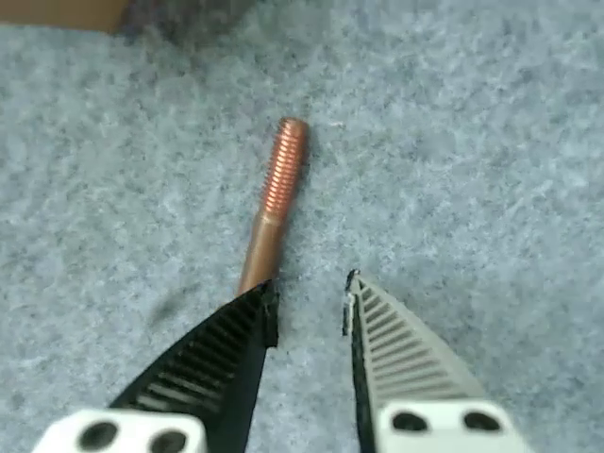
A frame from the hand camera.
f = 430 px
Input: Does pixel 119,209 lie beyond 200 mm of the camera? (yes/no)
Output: no
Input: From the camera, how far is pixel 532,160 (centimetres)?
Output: Around 12 cm.
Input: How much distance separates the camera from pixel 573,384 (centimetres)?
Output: 15 cm from the camera.
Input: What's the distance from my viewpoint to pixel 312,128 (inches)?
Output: Close to 5 in.
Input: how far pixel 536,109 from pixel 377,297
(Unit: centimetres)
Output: Close to 7 cm.
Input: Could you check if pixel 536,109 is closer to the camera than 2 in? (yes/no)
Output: no
